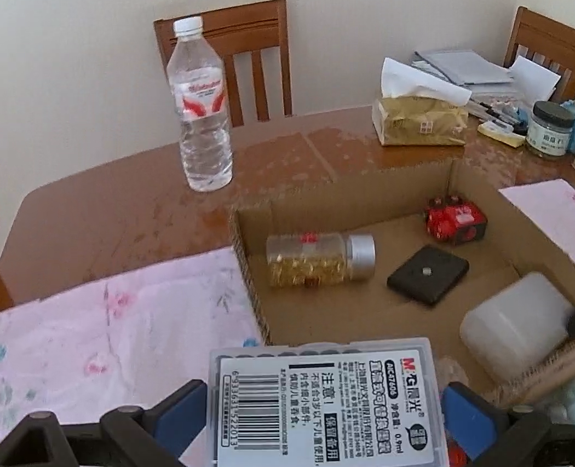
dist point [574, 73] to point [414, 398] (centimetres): 141.1
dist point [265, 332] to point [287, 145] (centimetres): 39.5
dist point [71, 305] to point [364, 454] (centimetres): 36.5
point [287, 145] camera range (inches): 23.7
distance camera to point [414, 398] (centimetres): 13.0
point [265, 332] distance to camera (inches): 10.2
